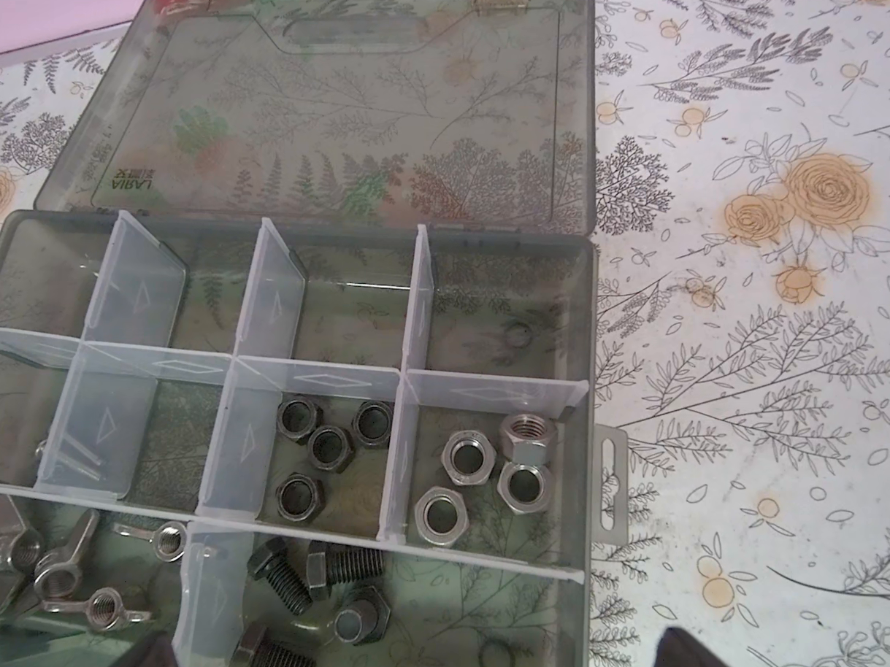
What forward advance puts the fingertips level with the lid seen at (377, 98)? It's 29.3 centimeters.
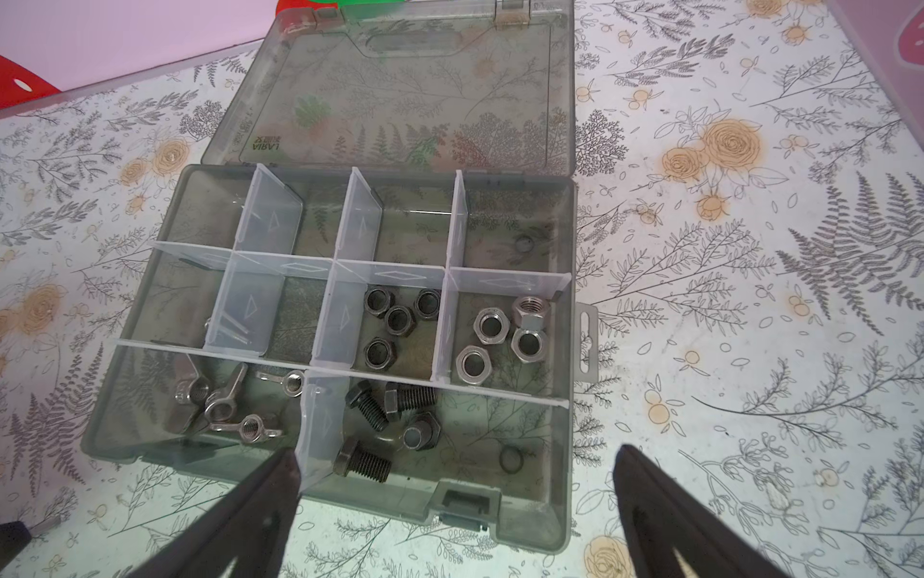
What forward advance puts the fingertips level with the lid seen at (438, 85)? It's 29.0 centimeters.
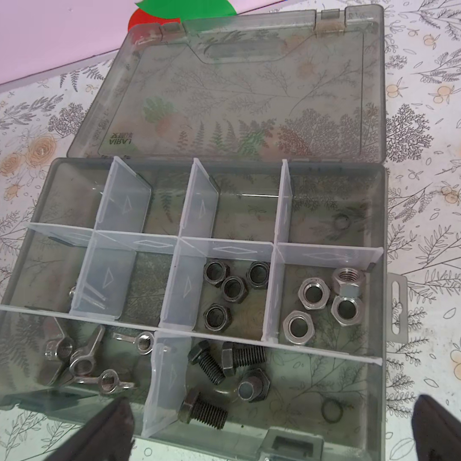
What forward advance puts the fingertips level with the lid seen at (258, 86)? It's 29.8 centimeters.
